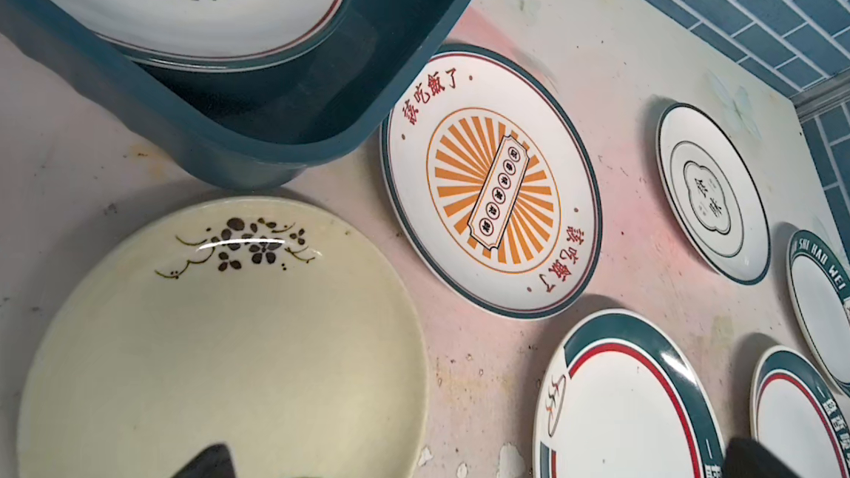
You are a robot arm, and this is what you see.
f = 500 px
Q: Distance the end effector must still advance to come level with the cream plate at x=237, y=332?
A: 10.6 centimetres
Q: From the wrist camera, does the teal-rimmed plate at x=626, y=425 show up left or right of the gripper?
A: Right
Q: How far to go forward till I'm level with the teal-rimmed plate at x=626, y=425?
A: 16.5 centimetres
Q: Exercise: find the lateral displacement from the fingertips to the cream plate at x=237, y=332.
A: Left: 10.2 centimetres
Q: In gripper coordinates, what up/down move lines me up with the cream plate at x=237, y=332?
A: Down: 6.7 centimetres
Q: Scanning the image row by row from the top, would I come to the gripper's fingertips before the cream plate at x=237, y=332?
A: No
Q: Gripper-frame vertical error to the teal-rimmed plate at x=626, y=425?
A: Down: 20.1 centimetres
